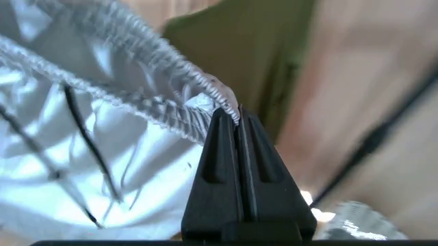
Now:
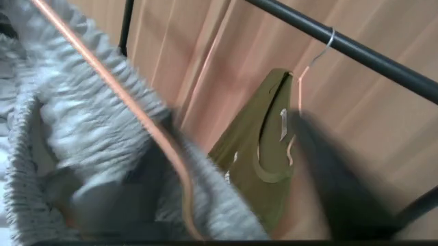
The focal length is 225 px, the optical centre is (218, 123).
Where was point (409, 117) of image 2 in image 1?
out of view
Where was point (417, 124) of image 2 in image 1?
out of view
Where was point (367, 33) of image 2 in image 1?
out of view
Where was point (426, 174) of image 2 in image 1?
out of view
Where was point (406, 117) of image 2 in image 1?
out of view
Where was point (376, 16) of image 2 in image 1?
out of view
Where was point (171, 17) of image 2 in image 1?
out of view
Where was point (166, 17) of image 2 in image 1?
out of view
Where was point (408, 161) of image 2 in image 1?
out of view
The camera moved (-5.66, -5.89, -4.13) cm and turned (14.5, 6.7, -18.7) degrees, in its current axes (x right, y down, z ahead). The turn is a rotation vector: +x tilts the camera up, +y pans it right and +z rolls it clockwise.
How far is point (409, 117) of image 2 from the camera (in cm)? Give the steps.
In image 1: out of view, so can't triangulate
Depth by eye ≈ 53.9 cm
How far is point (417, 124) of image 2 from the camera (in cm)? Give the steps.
In image 1: out of view, so can't triangulate
Depth by eye ≈ 53.6 cm
